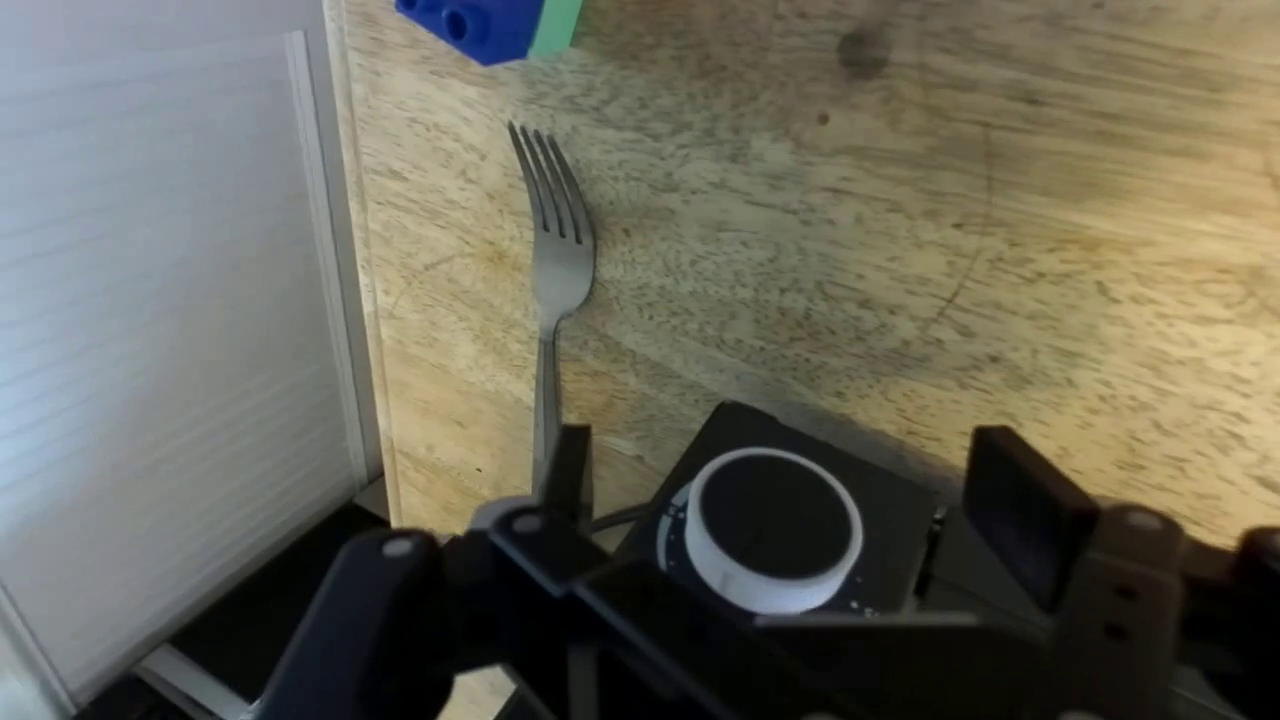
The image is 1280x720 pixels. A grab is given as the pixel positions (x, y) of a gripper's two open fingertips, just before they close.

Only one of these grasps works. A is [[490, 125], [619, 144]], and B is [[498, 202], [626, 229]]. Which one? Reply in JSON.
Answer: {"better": "A", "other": "slips"}

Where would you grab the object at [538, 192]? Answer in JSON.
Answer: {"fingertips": [[497, 151], [612, 186]]}

